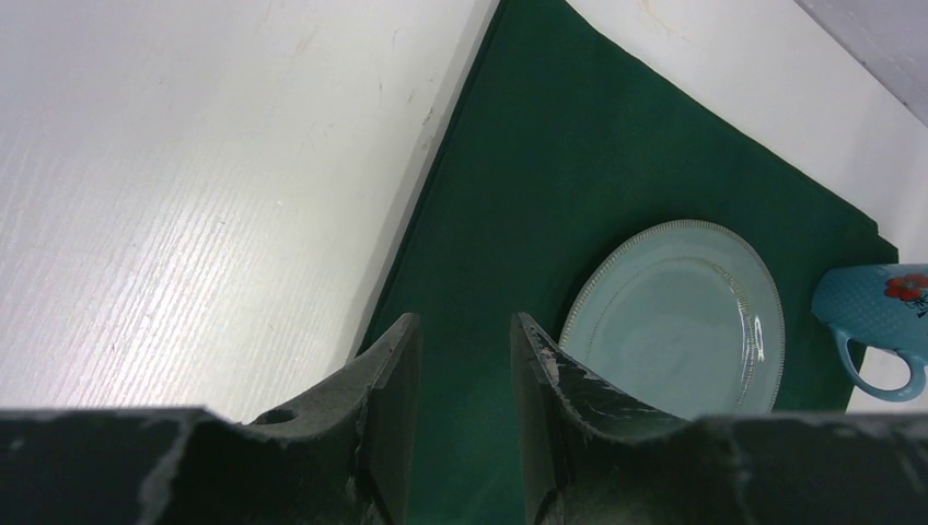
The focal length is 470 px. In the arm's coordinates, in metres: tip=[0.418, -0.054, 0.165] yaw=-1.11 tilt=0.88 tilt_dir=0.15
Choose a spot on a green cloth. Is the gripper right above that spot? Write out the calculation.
Green cloth: pixel (584, 155)
Going straight down, the gripper lands at: (379, 281)
Error right in the image: about 0.142 m
Error up in the image: about 0.084 m
Image right, in the arm's axes = (cos(yaw), sin(yaw)) = (cos(-1.11), sin(-1.11)) = (0.445, -0.896)
Image up, in the arm's axes = (-sin(yaw), cos(yaw)) = (0.896, 0.445)
Move = error right * image right + error up * image up = 0.142 * (0.445, -0.896) + 0.084 * (0.896, 0.445) = (0.138, -0.090) m
Target = tip + move = (0.418, -0.054) + (0.138, -0.090) = (0.556, -0.144) m
Distance to move = sqrt(0.138^2 + (-0.090)^2) = 0.165 m
Lined up (within 0.02 m)? 0.165 >= 0.02, so no
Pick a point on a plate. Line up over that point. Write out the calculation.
Plate: pixel (674, 319)
Going straight down, the gripper lands at: (379, 281)
Error right in the image: about 0.224 m
Error up in the image: about -0.037 m
Image right, in the arm's axes = (cos(yaw), sin(yaw)) = (cos(-1.11), sin(-1.11)) = (0.445, -0.896)
Image up, in the arm's axes = (-sin(yaw), cos(yaw)) = (0.896, 0.445)
Move = error right * image right + error up * image up = 0.224 * (0.445, -0.896) + (-0.037) * (0.896, 0.445) = (0.067, -0.217) m
Target = tip + move = (0.418, -0.054) + (0.067, -0.217) = (0.485, -0.271) m
Distance to move = sqrt(0.067^2 + (-0.217)^2) = 0.227 m
Lined up before the move (within 0.02 m)? 0.227 >= 0.02, so no
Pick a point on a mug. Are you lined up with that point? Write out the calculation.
Mug: pixel (871, 298)
Going straight down, the gripper lands at: (379, 281)
Error right in the image: about 0.386 m
Error up in the image: about -0.024 m
Image right, in the arm's axes = (cos(yaw), sin(yaw)) = (cos(-1.11), sin(-1.11)) = (0.445, -0.896)
Image up, in the arm's axes = (-sin(yaw), cos(yaw)) = (0.896, 0.445)
Move = error right * image right + error up * image up = 0.386 * (0.445, -0.896) + (-0.024) * (0.896, 0.445) = (0.150, -0.357) m
Target = tip + move = (0.418, -0.054) + (0.150, -0.357) = (0.568, -0.411) m
Distance to move = sqrt(0.150^2 + (-0.357)^2) = 0.387 m
Lined up (within 0.02 m)? 0.387 >= 0.02, so no
